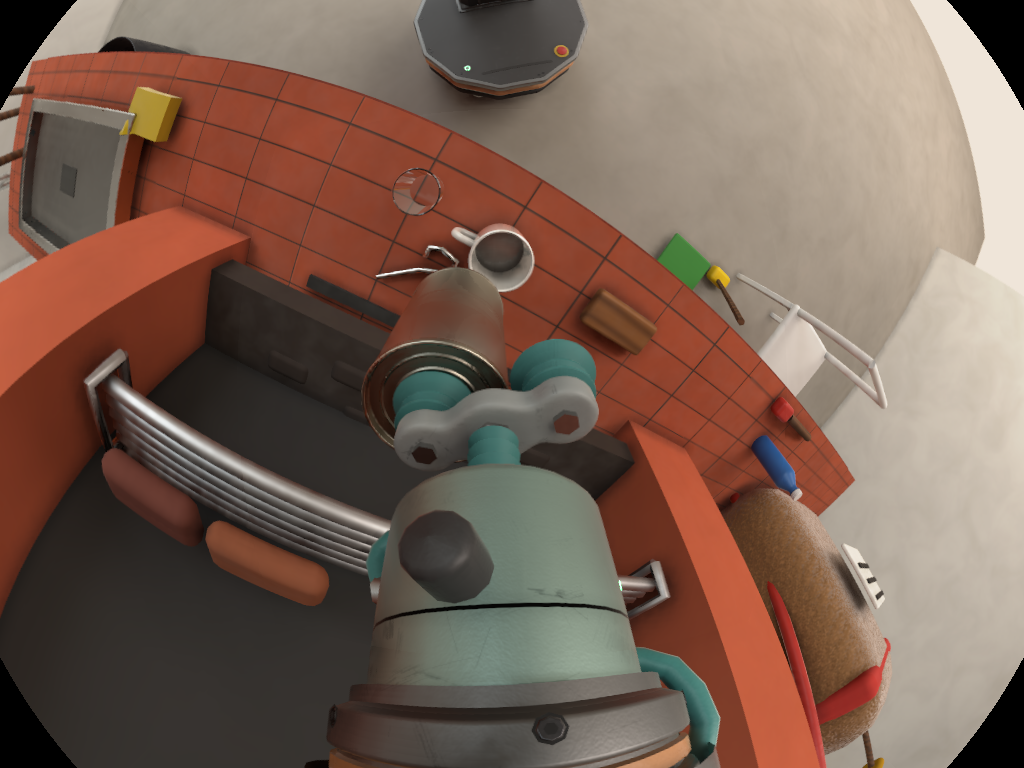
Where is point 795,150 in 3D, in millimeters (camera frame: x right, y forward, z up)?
(1431, 1064, 1179)

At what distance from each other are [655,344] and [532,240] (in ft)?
1.040

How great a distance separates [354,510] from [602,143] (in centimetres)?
145.7

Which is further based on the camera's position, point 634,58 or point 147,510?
point 634,58

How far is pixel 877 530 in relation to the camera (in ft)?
4.444

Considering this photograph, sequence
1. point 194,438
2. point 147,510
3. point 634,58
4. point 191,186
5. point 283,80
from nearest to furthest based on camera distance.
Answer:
point 147,510 → point 194,438 → point 283,80 → point 191,186 → point 634,58

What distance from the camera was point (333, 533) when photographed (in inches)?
12.74

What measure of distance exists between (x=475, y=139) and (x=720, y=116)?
109.1 cm

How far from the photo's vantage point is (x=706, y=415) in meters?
0.765

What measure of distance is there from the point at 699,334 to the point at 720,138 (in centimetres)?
121.1

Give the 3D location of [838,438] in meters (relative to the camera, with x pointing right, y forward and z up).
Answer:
(2.689, 1.966, -0.449)

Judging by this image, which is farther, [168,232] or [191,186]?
[191,186]

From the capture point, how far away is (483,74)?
790 mm

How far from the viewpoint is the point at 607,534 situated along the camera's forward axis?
2.124 feet

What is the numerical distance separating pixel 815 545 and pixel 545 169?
5.234 feet

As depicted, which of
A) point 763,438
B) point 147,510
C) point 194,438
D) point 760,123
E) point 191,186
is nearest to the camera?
point 147,510

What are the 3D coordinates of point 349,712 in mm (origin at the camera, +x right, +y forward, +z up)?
(-22, 28, -44)

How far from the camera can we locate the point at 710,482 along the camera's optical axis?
919 millimetres

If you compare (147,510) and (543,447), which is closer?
(147,510)

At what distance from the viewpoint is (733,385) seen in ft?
2.364

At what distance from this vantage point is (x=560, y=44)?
2.407 ft

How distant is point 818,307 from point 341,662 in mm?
2585

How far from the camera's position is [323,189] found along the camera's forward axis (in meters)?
0.453
